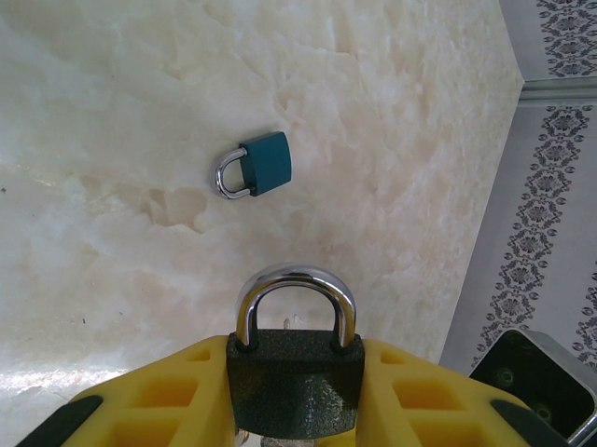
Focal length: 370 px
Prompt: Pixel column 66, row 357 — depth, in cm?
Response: About 19.5 cm

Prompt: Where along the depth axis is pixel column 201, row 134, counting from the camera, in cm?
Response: About 22.7 cm

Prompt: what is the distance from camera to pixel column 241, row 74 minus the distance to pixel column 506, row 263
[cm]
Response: About -44.6 cm

